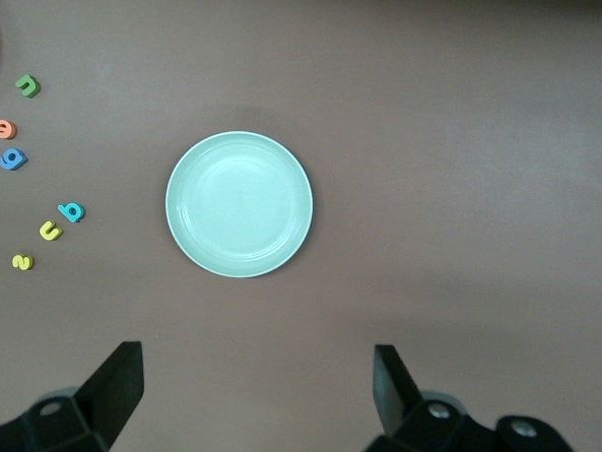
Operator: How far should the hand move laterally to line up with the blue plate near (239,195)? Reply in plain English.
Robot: Around 53 millimeters left.
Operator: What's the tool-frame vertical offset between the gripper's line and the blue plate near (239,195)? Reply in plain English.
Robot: Offset is 35 millimeters up.
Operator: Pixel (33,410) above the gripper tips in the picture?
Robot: No.
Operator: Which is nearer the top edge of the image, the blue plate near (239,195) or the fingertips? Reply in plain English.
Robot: The blue plate near (239,195) is nearer the top of the image than the fingertips.
